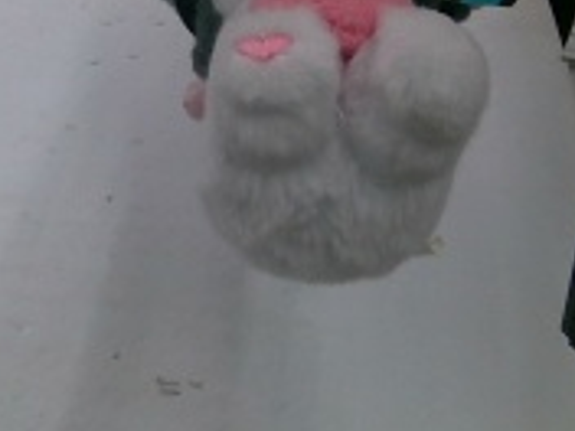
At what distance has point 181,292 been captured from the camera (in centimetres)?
26.6

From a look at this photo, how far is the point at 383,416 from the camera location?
0.818ft

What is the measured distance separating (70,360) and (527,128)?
0.715 ft

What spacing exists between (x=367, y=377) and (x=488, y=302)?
0.183 feet

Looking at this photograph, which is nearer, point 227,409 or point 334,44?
point 334,44

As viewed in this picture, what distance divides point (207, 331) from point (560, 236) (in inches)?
5.62

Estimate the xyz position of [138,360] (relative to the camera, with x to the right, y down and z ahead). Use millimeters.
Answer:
(-53, 51, 249)

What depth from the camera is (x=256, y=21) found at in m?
0.12

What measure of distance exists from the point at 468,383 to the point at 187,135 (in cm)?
14.7

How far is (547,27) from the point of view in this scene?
371mm

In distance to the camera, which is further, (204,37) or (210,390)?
(210,390)

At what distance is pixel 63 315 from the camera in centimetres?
25.5

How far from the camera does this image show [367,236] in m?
0.12

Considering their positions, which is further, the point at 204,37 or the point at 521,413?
the point at 521,413

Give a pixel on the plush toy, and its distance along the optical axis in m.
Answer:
[338, 93], 0.118 m

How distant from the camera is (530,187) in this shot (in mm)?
311

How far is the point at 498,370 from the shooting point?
26.3cm

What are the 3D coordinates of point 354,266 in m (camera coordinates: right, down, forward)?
(0.011, 0.009, 0.128)
